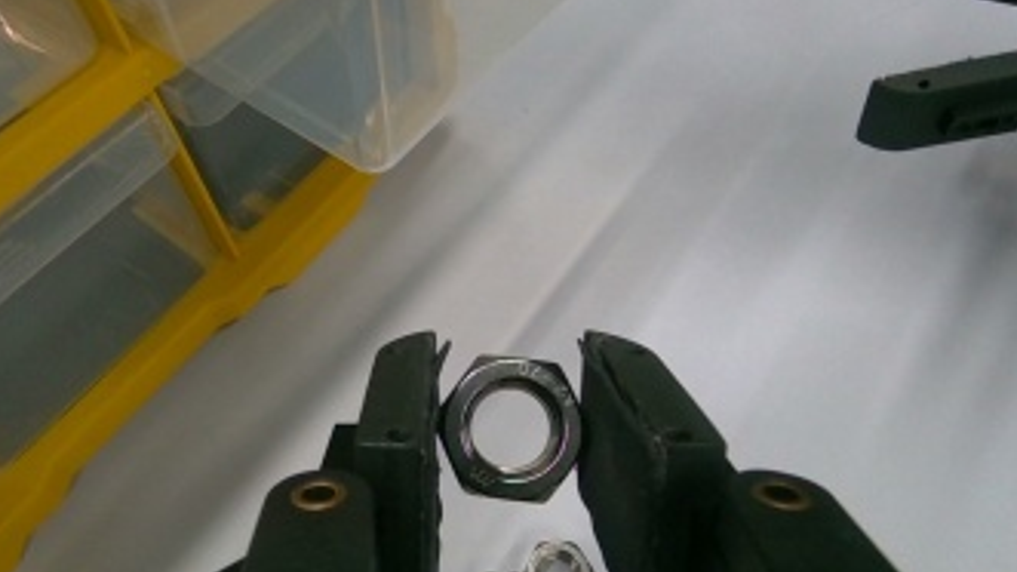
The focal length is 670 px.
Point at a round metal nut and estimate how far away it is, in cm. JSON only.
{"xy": [526, 481], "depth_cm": 9.0}
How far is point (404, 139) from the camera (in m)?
0.16
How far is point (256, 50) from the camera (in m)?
0.15
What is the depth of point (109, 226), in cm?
21.3
